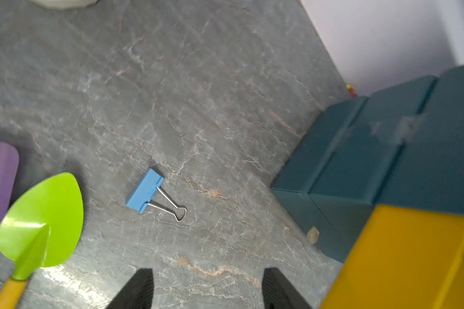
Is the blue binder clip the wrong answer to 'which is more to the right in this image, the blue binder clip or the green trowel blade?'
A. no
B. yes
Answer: A
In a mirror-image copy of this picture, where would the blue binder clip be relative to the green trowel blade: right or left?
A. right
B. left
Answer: B
